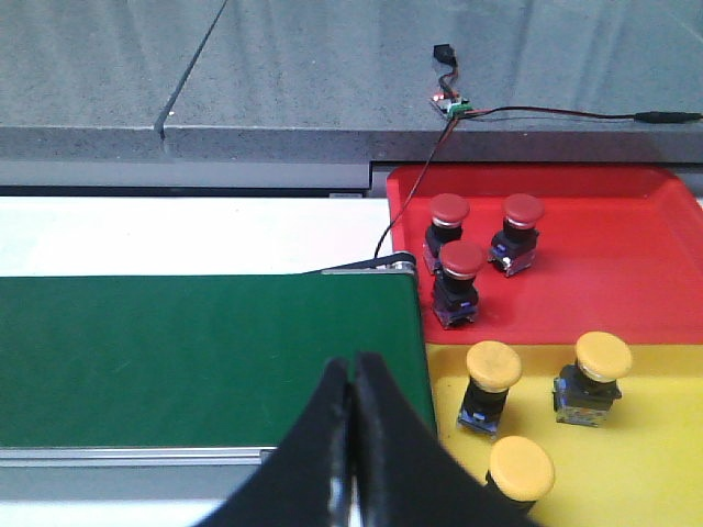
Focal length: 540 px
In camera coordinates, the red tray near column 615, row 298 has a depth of 51.5 cm.
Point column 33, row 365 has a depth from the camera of 37.7 cm.
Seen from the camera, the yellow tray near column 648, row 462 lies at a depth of 39.6 cm.
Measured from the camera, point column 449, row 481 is 6.8 cm away.
